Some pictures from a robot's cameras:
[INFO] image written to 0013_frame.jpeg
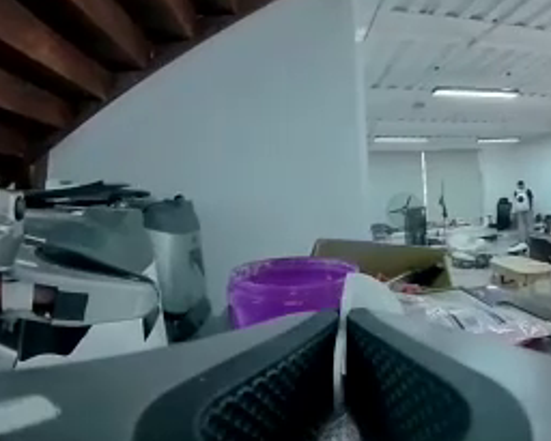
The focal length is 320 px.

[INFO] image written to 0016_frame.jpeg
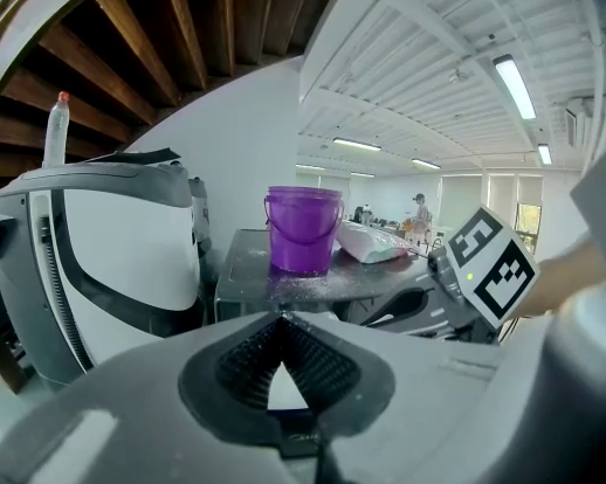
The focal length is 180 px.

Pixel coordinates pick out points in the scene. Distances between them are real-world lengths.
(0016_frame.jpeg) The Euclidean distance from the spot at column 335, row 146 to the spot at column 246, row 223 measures 3.31 meters.
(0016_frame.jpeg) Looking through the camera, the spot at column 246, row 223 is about 1.58 meters away.
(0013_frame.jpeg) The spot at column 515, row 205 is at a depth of 3.76 meters.
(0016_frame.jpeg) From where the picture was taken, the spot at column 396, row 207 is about 4.44 meters away.
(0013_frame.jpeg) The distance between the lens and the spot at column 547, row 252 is 3.15 meters.
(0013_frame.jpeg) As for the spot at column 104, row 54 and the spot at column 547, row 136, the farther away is the spot at column 547, row 136.
